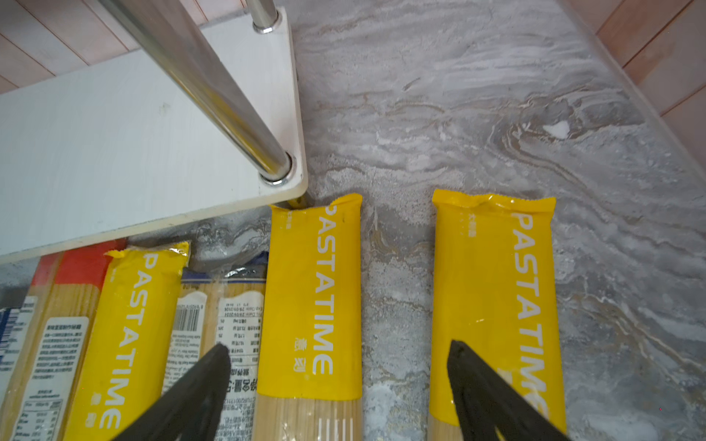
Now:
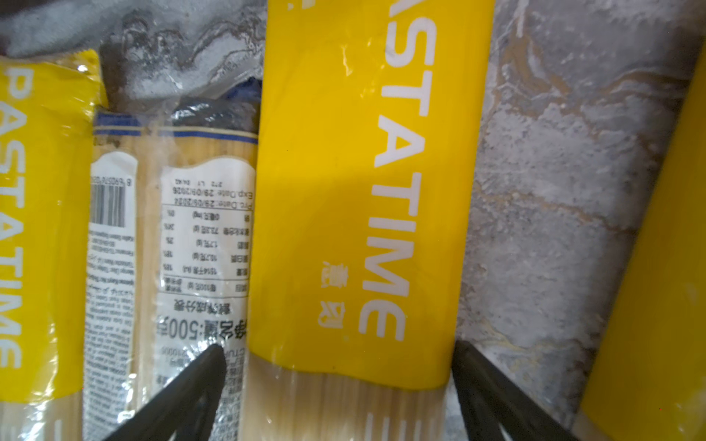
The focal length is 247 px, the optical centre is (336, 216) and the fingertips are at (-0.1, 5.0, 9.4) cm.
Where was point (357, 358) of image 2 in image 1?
[312, 387]
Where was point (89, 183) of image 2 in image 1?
[176, 308]
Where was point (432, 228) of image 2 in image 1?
[341, 318]
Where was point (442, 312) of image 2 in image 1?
[350, 357]
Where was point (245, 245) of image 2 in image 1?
[258, 335]
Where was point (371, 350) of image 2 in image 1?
[318, 381]
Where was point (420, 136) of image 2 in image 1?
[332, 279]
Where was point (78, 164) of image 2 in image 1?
[171, 298]
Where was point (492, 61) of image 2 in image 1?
[367, 240]
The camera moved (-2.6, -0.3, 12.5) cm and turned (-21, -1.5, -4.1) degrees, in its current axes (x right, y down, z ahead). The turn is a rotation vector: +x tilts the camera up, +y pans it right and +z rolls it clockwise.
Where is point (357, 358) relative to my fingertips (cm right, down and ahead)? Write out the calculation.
Match in image 1: (312, 387)
Lens distortion: small, but non-square pixels can throw off triangulation
Depth by eye ≈ 8.5 cm
Right of the camera ≈ 0.7 cm
Down from the camera ≈ 4.6 cm
From the fingertips = (right, down, depth) - fingertips = (0.7, 4.6, 8.5) - (-0.1, 5.0, 9.4) = (0.8, -0.4, -0.9) cm
Between the fingers? yes
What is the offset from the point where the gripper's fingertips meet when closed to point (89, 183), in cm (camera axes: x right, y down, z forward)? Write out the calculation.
Match in image 1: (176, 308)
Lens distortion: small
With the camera's turn undone = (176, 308) rotated by (21, 1.5, 4.1) degrees = (191, 203)
Shift in x = 191 - 89 = 102 px
Pixels from centre = 191 - 336 = -145 px
Depth = (focal length · move right - pixels from centre · move ahead) / shift = (247 · (-2.6) - (-145) · 12.5) / 102 = (-642.2 - (-1812.5)) / 102 = 1170.3 / 102 = 11.5 cm
Right of the camera ≈ -11.6 cm
Down from the camera ≈ -1.4 cm
From the fingertips = (right, down, depth) - fingertips = (-11.6, -1.4, 11.5) - (-0.1, 5.0, 9.4) = (-11.5, -6.4, 2.1) cm
Between the fingers? no
